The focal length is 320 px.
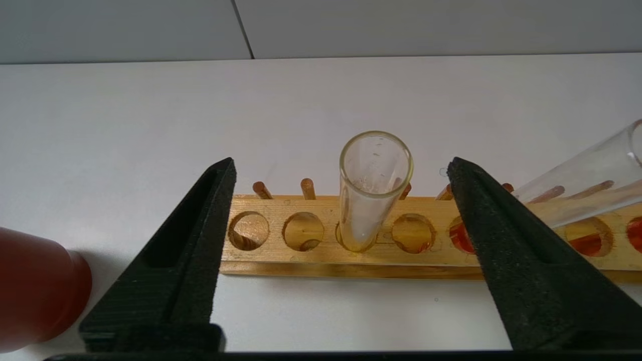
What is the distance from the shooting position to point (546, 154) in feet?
0.928

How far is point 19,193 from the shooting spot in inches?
11.84

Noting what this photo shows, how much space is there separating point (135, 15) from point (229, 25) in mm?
86

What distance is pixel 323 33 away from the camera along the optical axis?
12.18 inches

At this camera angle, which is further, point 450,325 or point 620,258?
point 450,325

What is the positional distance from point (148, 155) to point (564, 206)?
319 mm

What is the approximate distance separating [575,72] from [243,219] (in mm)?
345

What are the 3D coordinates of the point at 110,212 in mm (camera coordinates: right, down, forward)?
(-186, 31, 287)

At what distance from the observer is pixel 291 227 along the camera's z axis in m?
0.187

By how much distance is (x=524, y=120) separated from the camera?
297 mm

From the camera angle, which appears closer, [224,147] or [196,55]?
[224,147]

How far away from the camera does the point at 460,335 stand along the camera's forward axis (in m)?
0.232

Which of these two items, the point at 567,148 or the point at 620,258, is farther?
the point at 567,148

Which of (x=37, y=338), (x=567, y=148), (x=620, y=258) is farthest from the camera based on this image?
(x=567, y=148)

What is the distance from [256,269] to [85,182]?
19.0 cm

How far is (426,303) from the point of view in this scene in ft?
0.796

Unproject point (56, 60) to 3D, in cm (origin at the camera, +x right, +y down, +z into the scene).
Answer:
(-29.2, -13.1, 35.9)

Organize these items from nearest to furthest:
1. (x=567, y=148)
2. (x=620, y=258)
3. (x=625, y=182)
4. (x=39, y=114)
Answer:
(x=625, y=182) < (x=620, y=258) < (x=567, y=148) < (x=39, y=114)

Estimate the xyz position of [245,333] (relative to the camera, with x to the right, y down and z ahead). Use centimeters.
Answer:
(-5.5, 11.7, 24.2)

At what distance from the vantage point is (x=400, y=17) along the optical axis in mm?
289

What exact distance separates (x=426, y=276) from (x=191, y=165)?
22.5 centimetres

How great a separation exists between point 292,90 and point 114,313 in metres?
0.286

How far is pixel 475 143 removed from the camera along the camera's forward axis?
29.2cm
